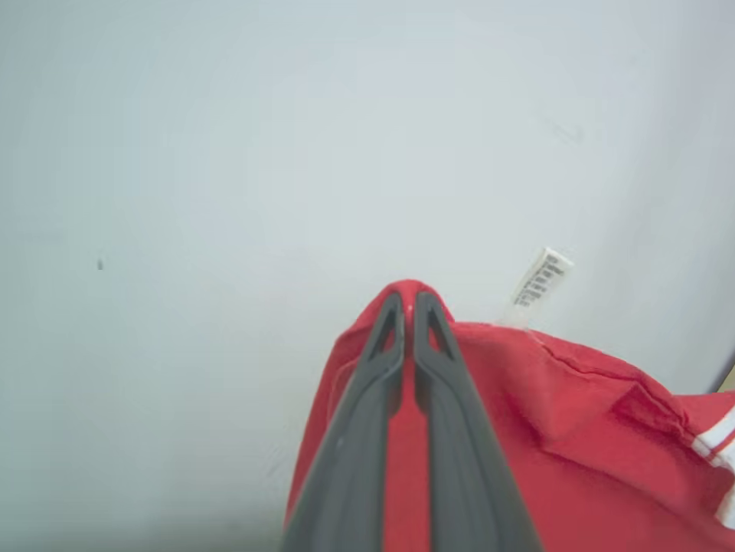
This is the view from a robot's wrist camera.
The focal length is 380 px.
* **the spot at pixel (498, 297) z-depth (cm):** 46
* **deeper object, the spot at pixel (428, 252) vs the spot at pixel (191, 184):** spot at pixel (428, 252)
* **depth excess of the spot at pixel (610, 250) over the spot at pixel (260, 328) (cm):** 17
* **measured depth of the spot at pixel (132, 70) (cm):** 31
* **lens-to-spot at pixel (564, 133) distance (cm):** 39
